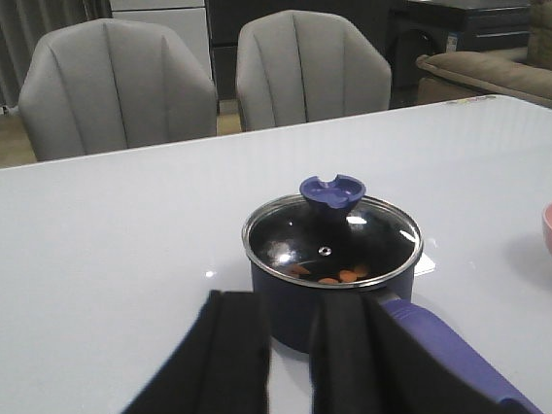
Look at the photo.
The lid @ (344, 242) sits 43.4 centimetres from the camera.
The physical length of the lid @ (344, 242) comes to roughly 16.8 centimetres.
